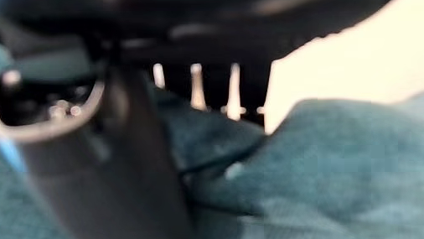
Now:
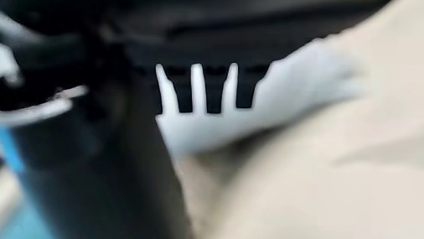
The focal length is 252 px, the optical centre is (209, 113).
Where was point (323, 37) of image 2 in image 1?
on the gripper
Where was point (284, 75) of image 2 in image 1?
out of view
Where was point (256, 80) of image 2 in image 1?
on the gripper
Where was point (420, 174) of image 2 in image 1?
[331, 55]
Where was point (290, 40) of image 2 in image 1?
on the gripper
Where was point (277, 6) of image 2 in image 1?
on the gripper
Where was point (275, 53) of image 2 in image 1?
on the gripper
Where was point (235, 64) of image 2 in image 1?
on the gripper
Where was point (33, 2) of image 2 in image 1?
on the gripper
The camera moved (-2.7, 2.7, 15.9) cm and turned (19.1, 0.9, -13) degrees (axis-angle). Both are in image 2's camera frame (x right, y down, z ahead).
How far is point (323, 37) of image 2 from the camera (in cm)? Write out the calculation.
Same point in image 1: it moves with the camera, so can't triangulate
Depth by eye ≈ 6.1 cm
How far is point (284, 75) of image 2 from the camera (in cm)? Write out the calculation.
Same point in image 1: out of view, so can't triangulate
Depth by eye ≈ 38.4 cm
